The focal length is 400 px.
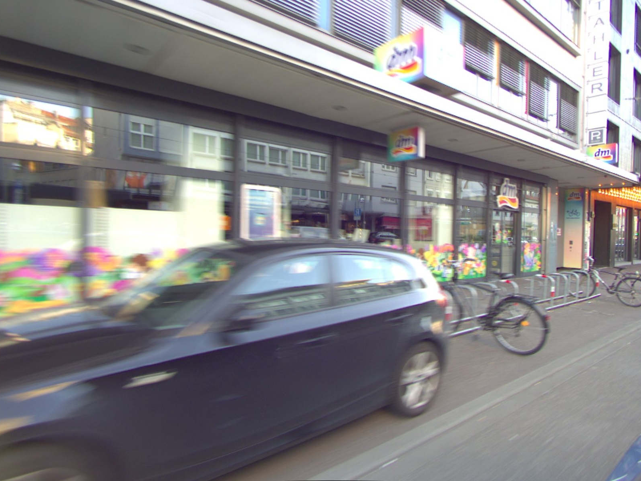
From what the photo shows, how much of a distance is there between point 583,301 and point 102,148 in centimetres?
1087

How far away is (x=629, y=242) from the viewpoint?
67.7 feet

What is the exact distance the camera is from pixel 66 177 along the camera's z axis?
1344cm

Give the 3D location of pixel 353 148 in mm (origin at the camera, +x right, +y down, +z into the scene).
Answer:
(677, -1798, 8074)

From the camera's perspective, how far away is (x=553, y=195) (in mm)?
14067

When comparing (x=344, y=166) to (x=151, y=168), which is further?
(x=344, y=166)

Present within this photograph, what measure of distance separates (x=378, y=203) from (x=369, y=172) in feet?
31.6

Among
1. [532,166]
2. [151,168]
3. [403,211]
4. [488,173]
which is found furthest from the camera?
[532,166]

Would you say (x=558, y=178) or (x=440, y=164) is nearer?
(x=440, y=164)

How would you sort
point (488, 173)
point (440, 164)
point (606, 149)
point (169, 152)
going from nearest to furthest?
point (169, 152) → point (440, 164) → point (488, 173) → point (606, 149)

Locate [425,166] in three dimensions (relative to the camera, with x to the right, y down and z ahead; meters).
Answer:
(2.53, -1.70, 9.51)

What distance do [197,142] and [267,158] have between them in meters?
2.92

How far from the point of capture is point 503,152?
34.0 ft

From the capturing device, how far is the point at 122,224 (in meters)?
5.58

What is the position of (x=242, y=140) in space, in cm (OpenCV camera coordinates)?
(-127, -158, 652)

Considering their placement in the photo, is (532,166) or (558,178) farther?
(558,178)

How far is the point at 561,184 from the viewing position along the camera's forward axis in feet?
56.7

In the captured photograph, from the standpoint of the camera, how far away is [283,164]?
9546 mm

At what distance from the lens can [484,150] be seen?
33.1ft

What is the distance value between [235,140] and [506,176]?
8.84 metres

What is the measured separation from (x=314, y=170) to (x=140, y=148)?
4.34 m

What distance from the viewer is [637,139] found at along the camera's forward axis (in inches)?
823

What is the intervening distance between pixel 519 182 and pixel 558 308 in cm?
557
